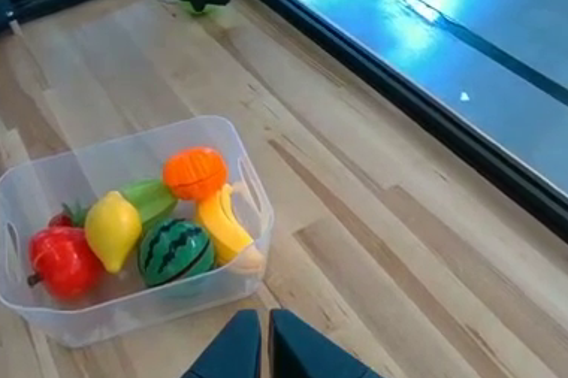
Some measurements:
need width of the produce near (195, 169)
[centimetres] Answer in JSON.

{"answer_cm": 5.2}

Not the pixel distance, the real one: how far is the dark green striped melon near (175, 253) from the produce near (195, 169) (centimetres)? Answer in JSON.

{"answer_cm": 7.7}

